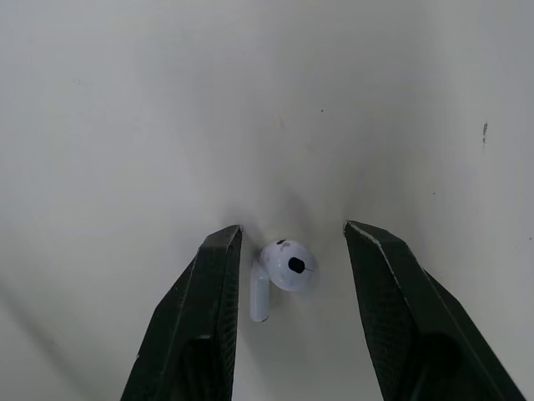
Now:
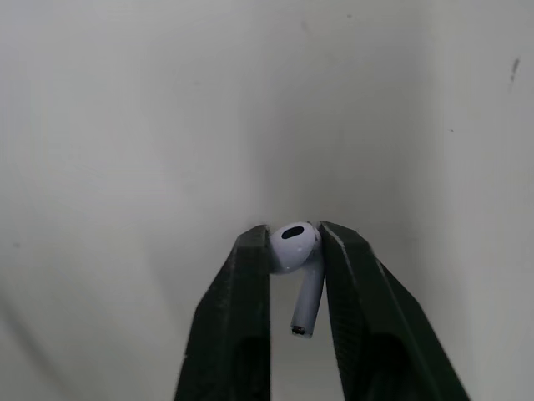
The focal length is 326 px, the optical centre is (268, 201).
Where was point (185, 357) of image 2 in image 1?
on the gripper
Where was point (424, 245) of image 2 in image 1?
hidden
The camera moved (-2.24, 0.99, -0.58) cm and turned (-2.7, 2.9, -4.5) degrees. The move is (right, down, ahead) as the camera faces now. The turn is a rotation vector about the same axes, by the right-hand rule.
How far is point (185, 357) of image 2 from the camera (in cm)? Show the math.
Same point in image 1: it moves with the camera, so can't triangulate
Depth by eye ≈ 6.0 cm
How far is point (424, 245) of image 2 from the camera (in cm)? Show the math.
Same point in image 1: hidden, so can't triangulate
Depth by eye ≈ 11.0 cm
